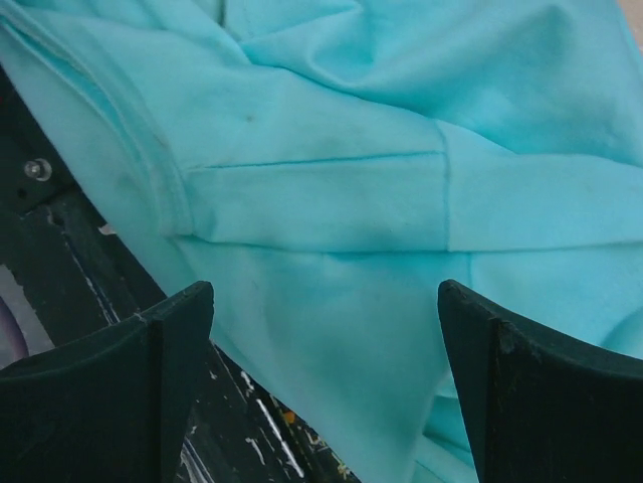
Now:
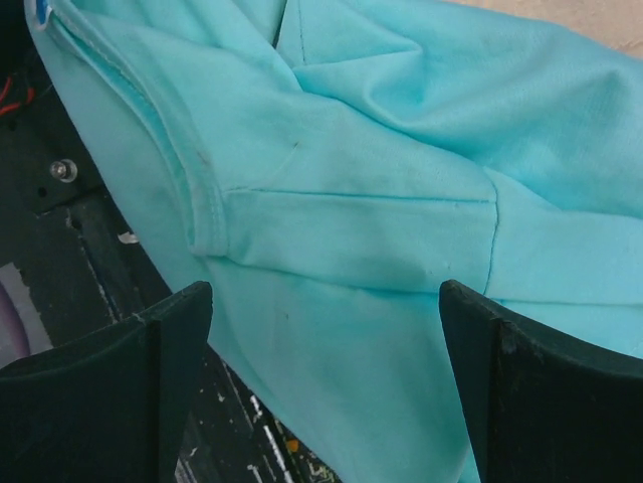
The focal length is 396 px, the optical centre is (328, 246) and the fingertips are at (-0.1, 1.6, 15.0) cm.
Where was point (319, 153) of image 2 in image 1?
[272, 124]
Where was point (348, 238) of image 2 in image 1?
[309, 204]
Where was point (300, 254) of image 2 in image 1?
[265, 225]
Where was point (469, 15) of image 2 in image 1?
out of view
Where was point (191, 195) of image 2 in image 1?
[149, 177]
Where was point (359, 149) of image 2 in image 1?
[308, 115]
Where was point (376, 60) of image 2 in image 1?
[317, 24]
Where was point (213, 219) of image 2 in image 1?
[175, 199]
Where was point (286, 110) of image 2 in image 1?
[236, 85]
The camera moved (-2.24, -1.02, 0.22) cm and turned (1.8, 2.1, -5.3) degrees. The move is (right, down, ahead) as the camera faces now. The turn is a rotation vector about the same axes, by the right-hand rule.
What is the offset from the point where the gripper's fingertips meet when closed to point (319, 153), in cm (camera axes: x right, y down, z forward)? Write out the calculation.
Match in image 1: (272, 124)
Lens distortion: small
Without the rotation = (272, 124) rotated by (-1.8, -2.1, 5.3) degrees = (269, 132)
Parallax in x = 269 - 319 = -50 px
Pixels from centre = 269 - 328 = -59 px
Depth = (focal length · move right - pixels from centre · move ahead) / parallax = (396 · (-2.24) - (-59) · 0.22) / (-50) = (-887.04 - (-12.98)) / (-50) = -874.06 / (-50) = 17.5 cm
Right of the camera = (x - centre x) · depth / focal length = (319 - 328) · 17.5 / 396 = -0.4 cm
Down from the camera = (y - centre y) · depth / focal length = (153 - 246) · 17.5 / 396 = -4.1 cm
Offset = (right, down, depth) - fingertips = (-0.4, -4.1, 17.5) - (-0.1, 1.6, 15.0) = (-0.3, -5.7, 2.5) cm
Would the fingertips close on that exact spot? no
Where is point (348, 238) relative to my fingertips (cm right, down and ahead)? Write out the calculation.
Match in image 1: (309, 204)
Lens distortion: small
Without the rotation = (309, 204) rotated by (-1.8, -2.1, 5.3) degrees = (298, 214)
Parallax in x = 298 - 348 = -50 px
Pixels from centre = 298 - 328 = -30 px
Depth = (focal length · move right - pixels from centre · move ahead) / parallax = (396 · (-2.24) - (-30) · 0.22) / (-50) = (-887.04 - (-6.6)) / (-50) = -880.44 / (-50) = 17.6 cm
Right of the camera = (x - centre x) · depth / focal length = (348 - 328) · 17.6 / 396 = 0.9 cm
Down from the camera = (y - centre y) · depth / focal length = (238 - 246) · 17.6 / 396 = -0.4 cm
Offset = (right, down, depth) - fingertips = (0.9, -0.4, 17.6) - (-0.1, 1.6, 15.0) = (1.0, -2.0, 2.6) cm
Would the fingertips close on that exact spot? no
